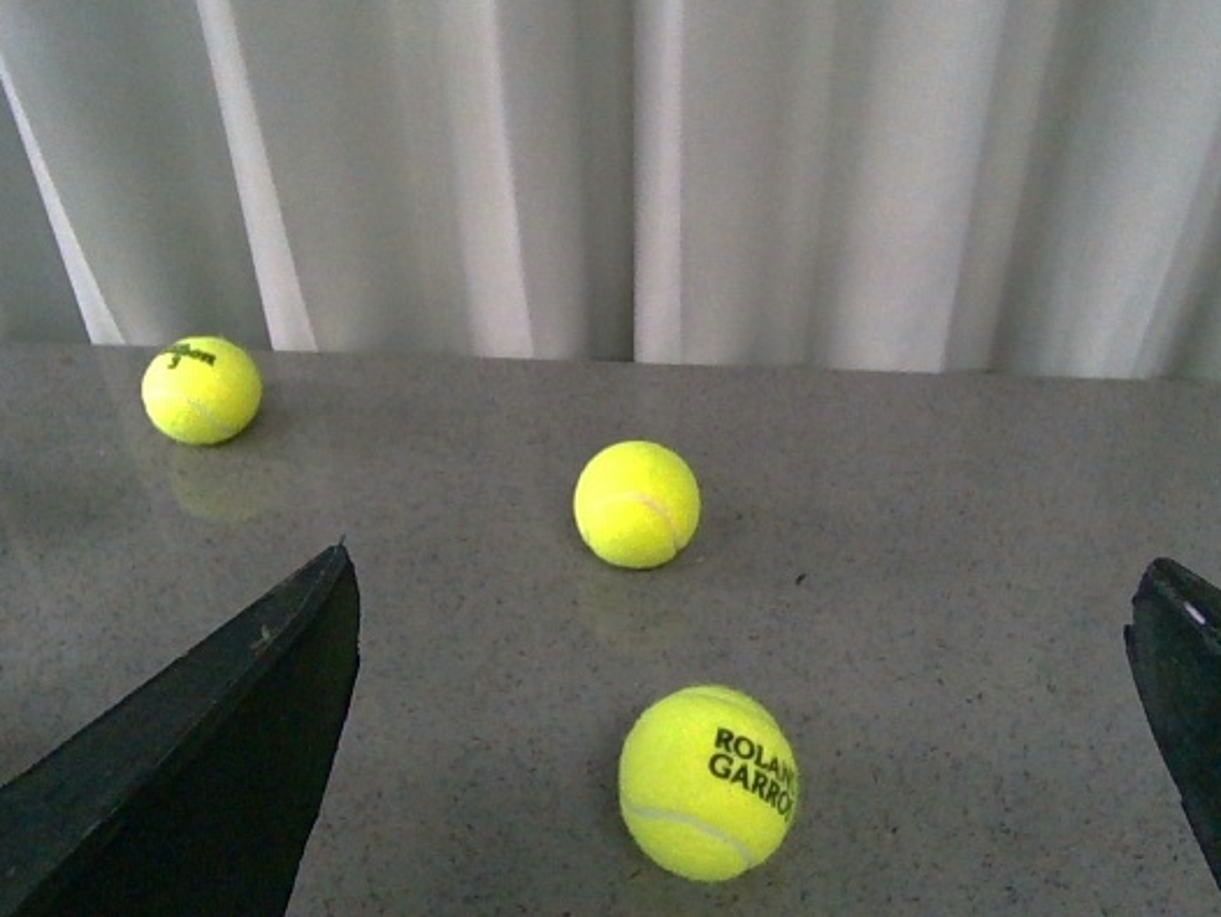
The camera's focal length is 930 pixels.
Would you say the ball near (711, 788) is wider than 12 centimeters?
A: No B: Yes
A
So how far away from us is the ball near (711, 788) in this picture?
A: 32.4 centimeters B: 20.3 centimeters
A
